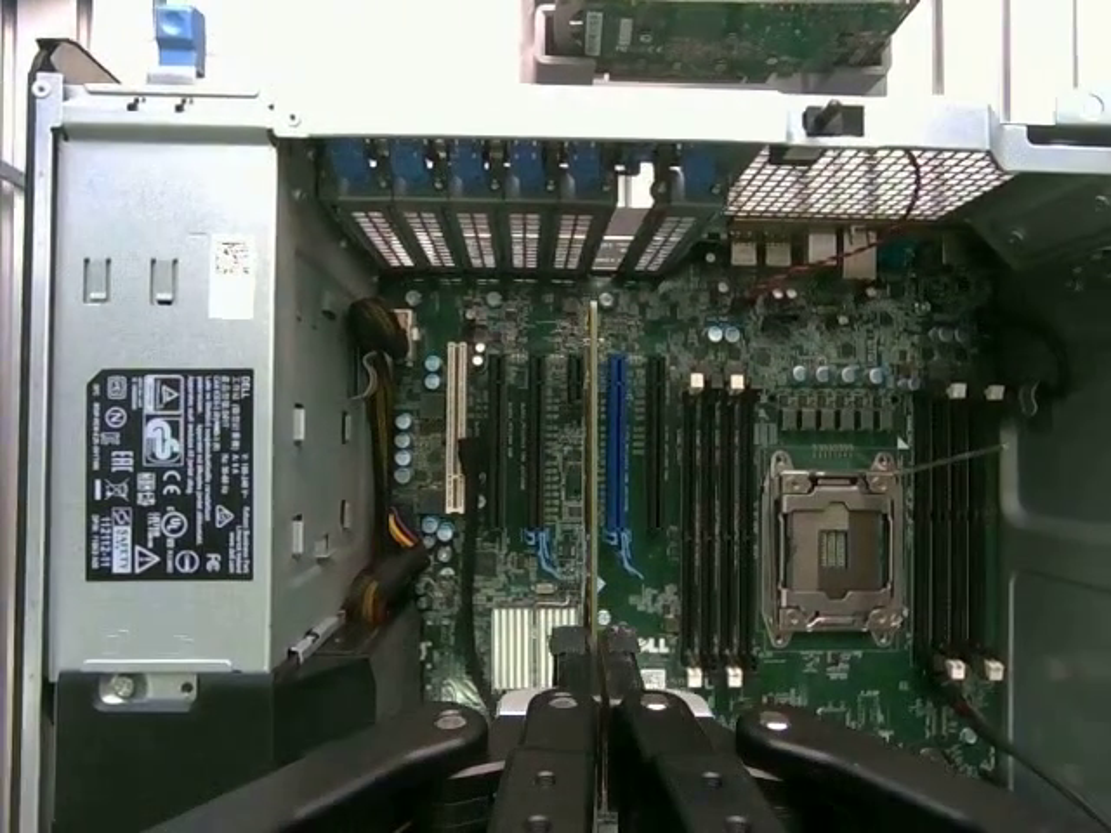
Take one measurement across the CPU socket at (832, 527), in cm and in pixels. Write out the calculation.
Real size ~ 8.2 cm
Edges: (831, 472), (834, 629)
Apparent size = sqrt((834 - 831)**2 + (629 - 472)**2) = 157 px
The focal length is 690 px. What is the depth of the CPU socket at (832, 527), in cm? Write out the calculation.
Distance = focal length * real size / apparent size = 690 * 8.2 / 157 = 36.0 cm
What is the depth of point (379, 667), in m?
0.25
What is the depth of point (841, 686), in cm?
35.8
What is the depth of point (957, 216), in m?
0.32
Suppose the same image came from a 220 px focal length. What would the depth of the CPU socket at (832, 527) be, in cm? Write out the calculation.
Distance = focal length * real size / apparent size = 220 * 8.2 / 157 = 11.5 cm
